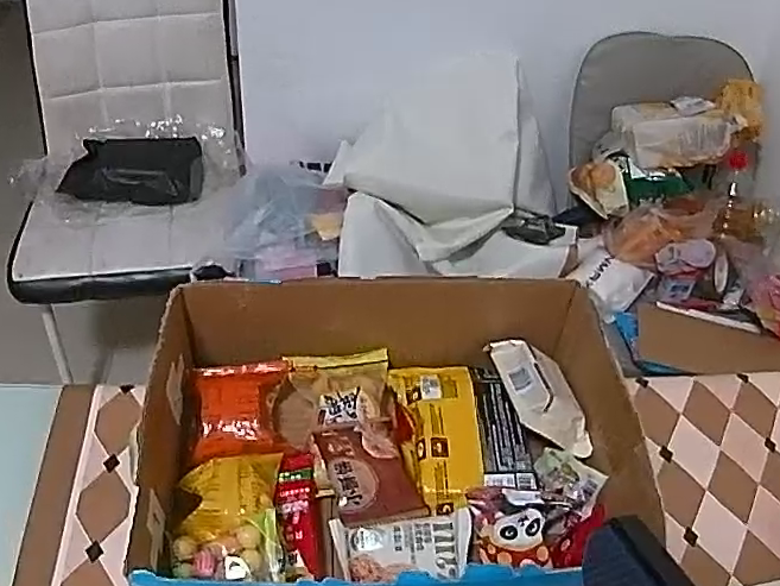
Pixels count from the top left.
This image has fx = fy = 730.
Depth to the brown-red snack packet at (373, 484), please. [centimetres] About 50.0 cm from the camera.
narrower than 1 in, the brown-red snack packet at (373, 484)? No
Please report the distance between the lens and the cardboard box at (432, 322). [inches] The cardboard box at (432, 322) sits about 22.7 in away.
